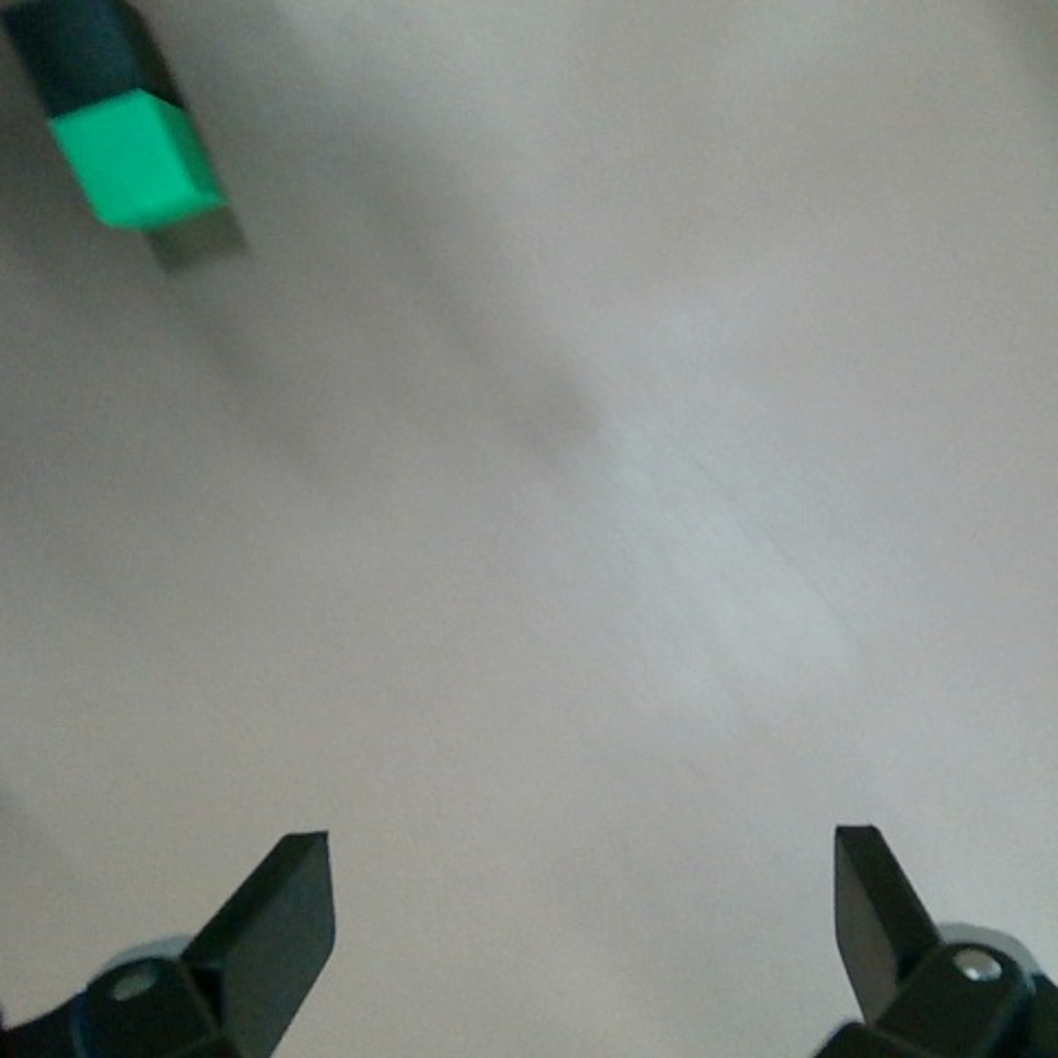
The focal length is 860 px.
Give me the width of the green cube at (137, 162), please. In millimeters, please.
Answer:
About 44 mm
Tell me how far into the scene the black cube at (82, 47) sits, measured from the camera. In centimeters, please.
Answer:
About 28.5 cm
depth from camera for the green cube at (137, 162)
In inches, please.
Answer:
About 11.5 in
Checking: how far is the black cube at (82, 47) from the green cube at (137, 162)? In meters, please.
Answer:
About 0.039 m
